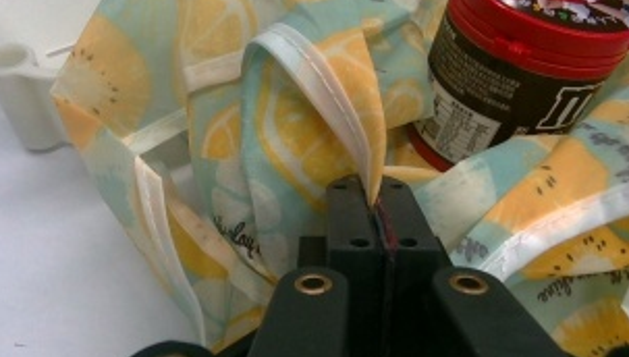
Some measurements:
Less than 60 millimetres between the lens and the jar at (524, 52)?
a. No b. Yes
a. No
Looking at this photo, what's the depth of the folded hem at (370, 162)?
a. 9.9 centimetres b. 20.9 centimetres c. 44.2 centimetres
a. 9.9 centimetres
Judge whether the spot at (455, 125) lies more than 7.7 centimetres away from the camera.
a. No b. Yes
b. Yes
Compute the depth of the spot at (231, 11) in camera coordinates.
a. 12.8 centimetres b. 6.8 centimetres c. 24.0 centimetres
a. 12.8 centimetres
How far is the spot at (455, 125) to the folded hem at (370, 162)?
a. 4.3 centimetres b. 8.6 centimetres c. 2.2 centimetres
b. 8.6 centimetres
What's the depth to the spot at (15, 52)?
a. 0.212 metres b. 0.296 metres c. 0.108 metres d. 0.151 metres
d. 0.151 metres
